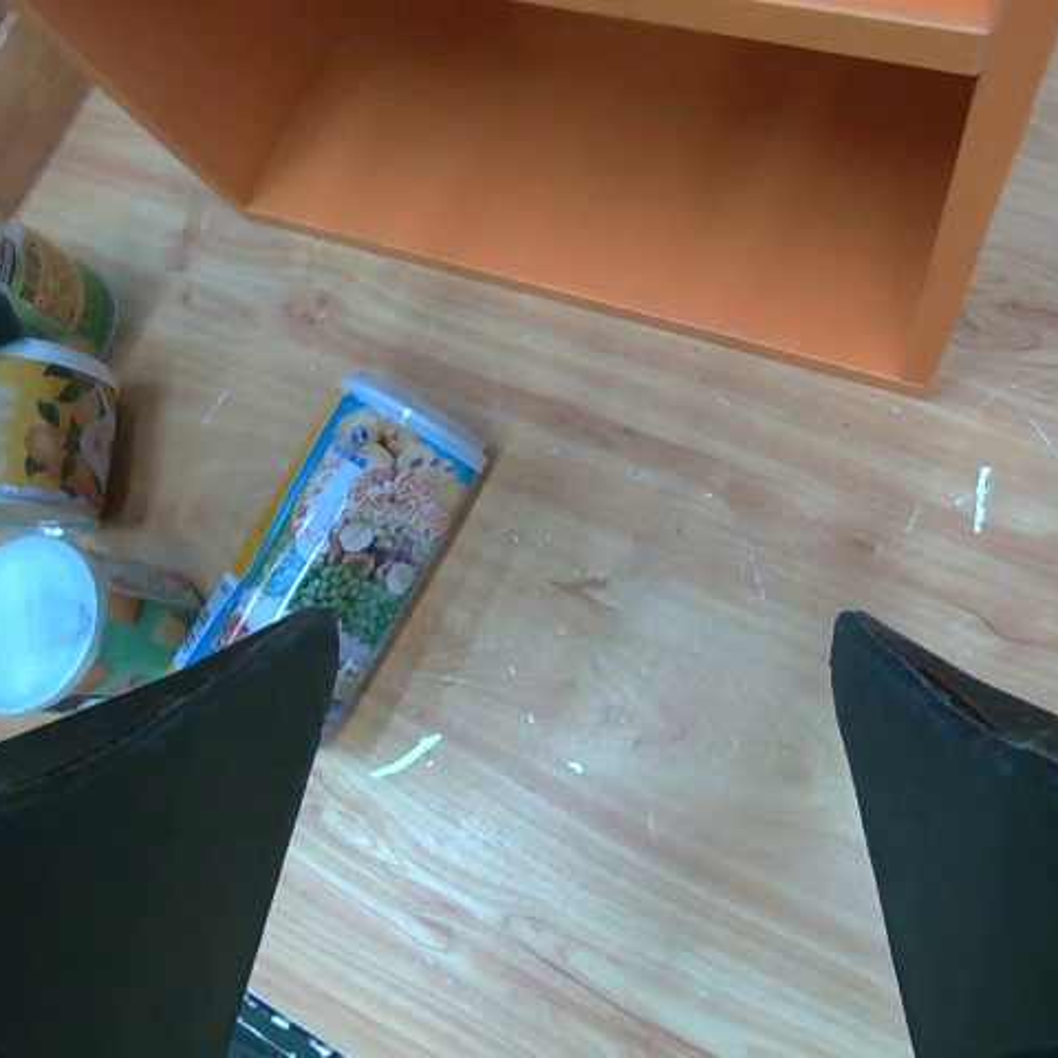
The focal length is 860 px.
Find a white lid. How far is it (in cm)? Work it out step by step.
Pixel: (23, 618)
Endpoints: (22, 538), (22, 713)
Apparent size = 713 - 538 = 175 px
Physical size ≈ 6.7 cm
Distance = focal length · physical size / apparent size = 860 · 6.7 / 175 = 32.9 cm
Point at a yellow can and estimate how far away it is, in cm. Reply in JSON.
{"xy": [29, 450], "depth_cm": 36.0}
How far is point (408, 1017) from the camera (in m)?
0.33
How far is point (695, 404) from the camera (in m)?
0.36
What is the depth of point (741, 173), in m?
0.37
